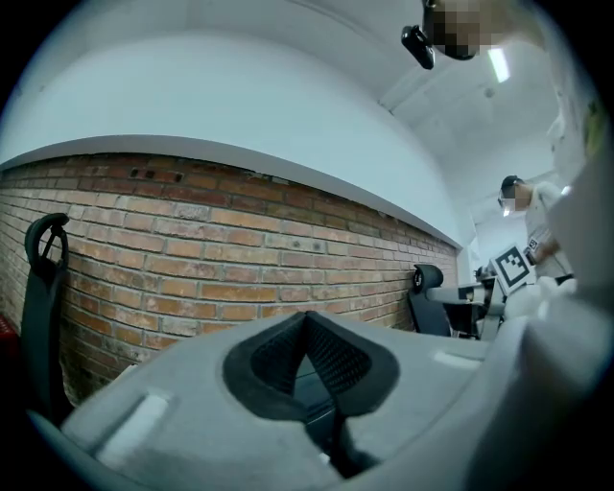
**Need to know how much deeper the surface at (430, 207) is than the surface at (294, 203).
A: 246 millimeters
B: 352 millimeters**
B

**For the surface at (211, 123) and the surface at (198, 186), whose distance to the camera is larger?
A: the surface at (198, 186)
B: the surface at (211, 123)**
A

**Camera-wise, the surface at (357, 133) or the surface at (212, 218), which is closer?
A: the surface at (357, 133)
B: the surface at (212, 218)**
B

**How far into the scene is the surface at (313, 240), counting from the camera?
A: 1028 millimeters
B: 1904 millimeters
C: 555 millimeters
D: 3525 millimeters**
C

